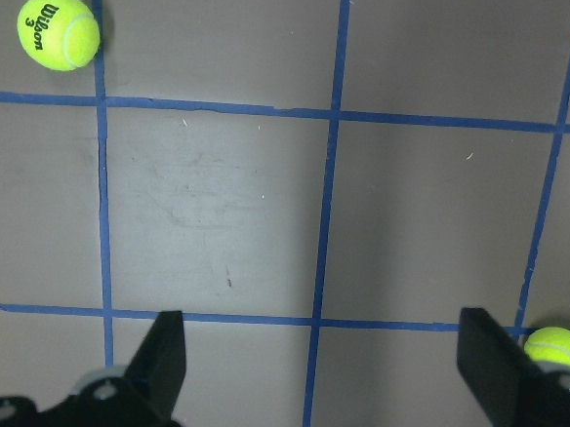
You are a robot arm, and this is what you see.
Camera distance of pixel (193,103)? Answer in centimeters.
46.3 centimeters
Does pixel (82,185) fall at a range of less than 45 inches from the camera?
Yes
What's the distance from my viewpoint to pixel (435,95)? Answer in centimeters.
46.6 centimeters
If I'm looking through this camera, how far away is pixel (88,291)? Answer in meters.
0.514 meters
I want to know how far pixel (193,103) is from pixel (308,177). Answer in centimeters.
14.1 centimeters
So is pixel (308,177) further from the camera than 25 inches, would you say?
No
